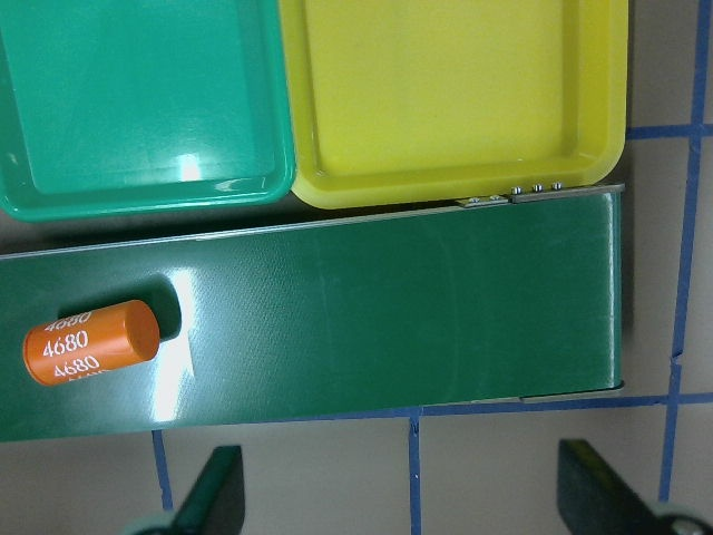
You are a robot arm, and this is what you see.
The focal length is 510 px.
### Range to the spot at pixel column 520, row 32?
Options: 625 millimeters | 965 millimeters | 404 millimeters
404 millimeters

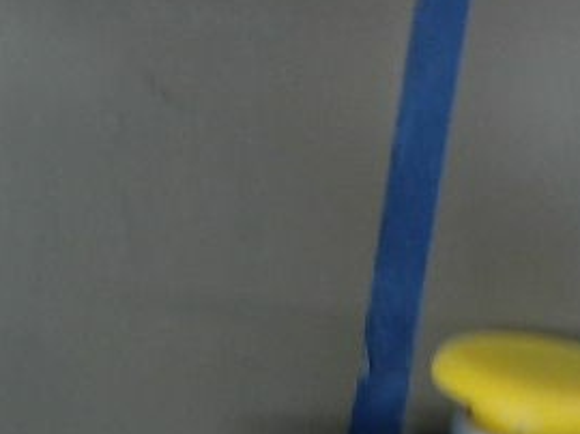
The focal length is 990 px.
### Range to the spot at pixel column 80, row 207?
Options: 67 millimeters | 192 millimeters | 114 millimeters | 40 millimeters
192 millimeters

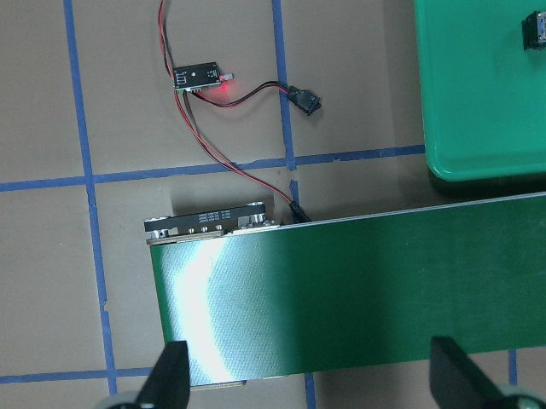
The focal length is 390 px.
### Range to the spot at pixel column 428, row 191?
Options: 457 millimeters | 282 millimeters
457 millimeters

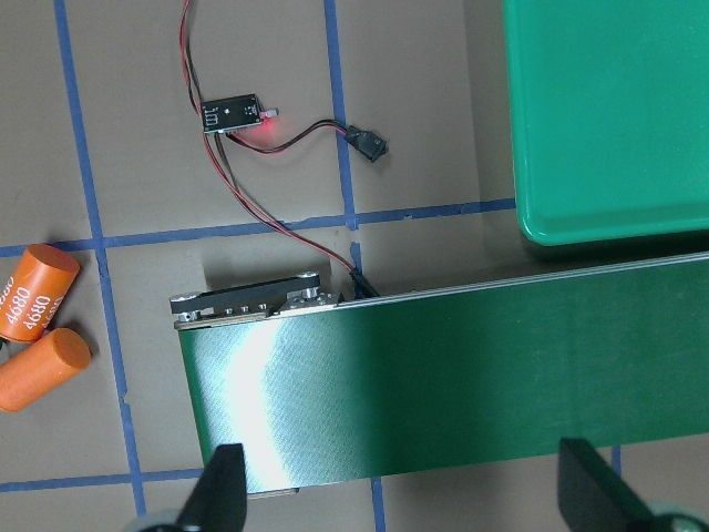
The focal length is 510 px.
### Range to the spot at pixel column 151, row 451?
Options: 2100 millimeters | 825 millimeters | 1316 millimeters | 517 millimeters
517 millimeters

